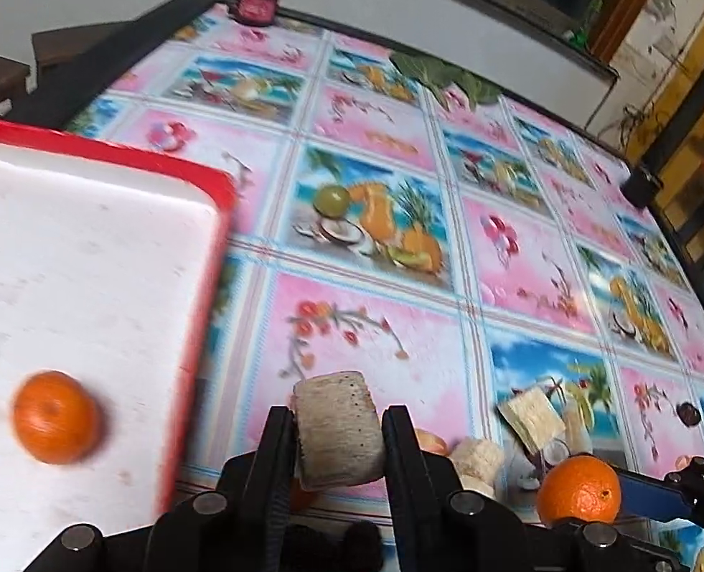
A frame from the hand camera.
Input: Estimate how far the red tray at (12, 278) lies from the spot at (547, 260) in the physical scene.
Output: Around 41.5 cm
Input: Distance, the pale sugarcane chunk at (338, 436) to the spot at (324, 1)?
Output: Around 139.9 cm
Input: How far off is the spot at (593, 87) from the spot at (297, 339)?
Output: Around 162.1 cm
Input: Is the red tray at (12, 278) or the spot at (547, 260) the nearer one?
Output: The red tray at (12, 278)
